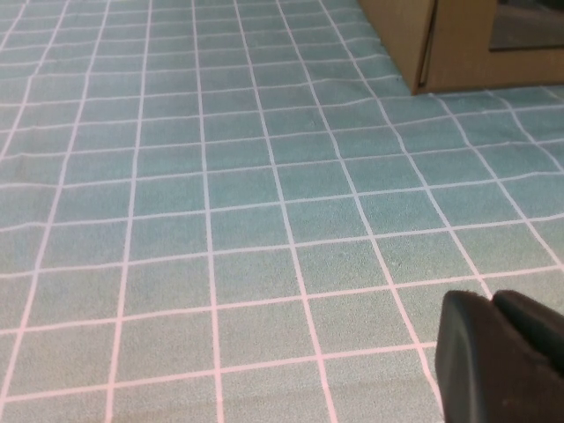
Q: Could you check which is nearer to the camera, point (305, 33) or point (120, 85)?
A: point (120, 85)
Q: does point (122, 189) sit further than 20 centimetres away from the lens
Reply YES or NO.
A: YES
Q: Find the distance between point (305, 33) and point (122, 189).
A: 27.2 centimetres
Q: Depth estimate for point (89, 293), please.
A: 28.1 centimetres
